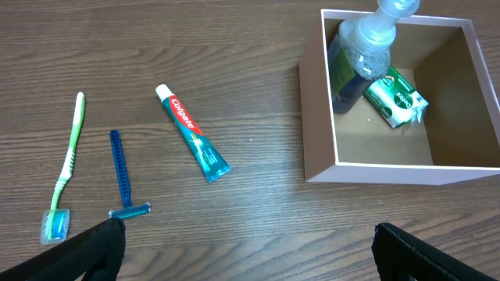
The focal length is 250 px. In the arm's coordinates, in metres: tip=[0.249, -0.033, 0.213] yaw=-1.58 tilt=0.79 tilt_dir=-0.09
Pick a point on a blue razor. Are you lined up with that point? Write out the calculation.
Blue razor: pixel (130, 211)
Spot straight below the gripper: (234, 229)
Error right in the picture ≈ -0.123 m
Error up in the picture ≈ 0.019 m
Picture right, in the arm's axes = (cos(yaw), sin(yaw)) = (cos(-1.58), sin(-1.58)) = (-0.009, -1.000)
Picture up, in the arm's axes = (-sin(yaw), cos(yaw)) = (1.000, -0.009)
Move = error right × picture right + error up × picture up = -0.123 × (-0.009, -1.000) + 0.019 × (1.000, -0.009) = (0.020, 0.123) m
New position = tip + move = (0.249, -0.033) + (0.020, 0.123) = (0.269, 0.090) m
Distance to move = √(0.020² + 0.123²) = 0.125 m
Lined up (within 0.02 m)? 0.125 ≥ 0.02, so no
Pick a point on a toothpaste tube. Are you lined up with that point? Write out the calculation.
Toothpaste tube: pixel (216, 167)
Spot straight below the gripper: (234, 229)
Error right in the picture ≈ -0.026 m
Error up in the picture ≈ 0.074 m
Picture right, in the arm's axes = (cos(yaw), sin(yaw)) = (cos(-1.58), sin(-1.58)) = (-0.009, -1.000)
Picture up, in the arm's axes = (-sin(yaw), cos(yaw)) = (1.000, -0.009)
Move = error right × picture right + error up × picture up = -0.026 × (-0.009, -1.000) + 0.074 × (1.000, -0.009) = (0.074, 0.025) m
New position = tip + move = (0.249, -0.033) + (0.074, 0.025) = (0.323, -0.008) m
Distance to move = √(0.074² + 0.025²) = 0.078 m
Lined up (within 0.02 m)? 0.078 ≥ 0.02, so no
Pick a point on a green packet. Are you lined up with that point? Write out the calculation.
Green packet: pixel (398, 101)
Spot straight below the gripper: (234, 229)
Error right in the picture ≈ 0.214 m
Error up in the picture ≈ 0.164 m
Picture right, in the arm's axes = (cos(yaw), sin(yaw)) = (cos(-1.58), sin(-1.58)) = (-0.009, -1.000)
Picture up, in the arm's axes = (-sin(yaw), cos(yaw)) = (1.000, -0.009)
Move = error right × picture right + error up × picture up = 0.214 × (-0.009, -1.000) + 0.164 × (1.000, -0.009) = (0.162, -0.215) m
New position = tip + move = (0.249, -0.033) + (0.162, -0.215) = (0.411, -0.248) m
Distance to move = √(0.162² + (-0.215)²) = 0.269 m
Lined up (within 0.02 m)? 0.269 ≥ 0.02, so no
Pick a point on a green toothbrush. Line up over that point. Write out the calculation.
Green toothbrush: pixel (56, 215)
Spot straight below the gripper: (234, 229)
Error right in the picture ≈ -0.202 m
Error up in the picture ≈ 0.013 m
Picture right, in the arm's axes = (cos(yaw), sin(yaw)) = (cos(-1.58), sin(-1.58)) = (-0.009, -1.000)
Picture up, in the arm's axes = (-sin(yaw), cos(yaw)) = (1.000, -0.009)
Move = error right × picture right + error up × picture up = -0.202 × (-0.009, -1.000) + 0.013 × (1.000, -0.009) = (0.015, 0.202) m
New position = tip + move = (0.249, -0.033) + (0.015, 0.202) = (0.264, 0.169) m
Distance to move = √(0.015² + 0.202²) = 0.203 m
Lined up to begin with (within 0.02 m)? 0.203 ≥ 0.02, so no
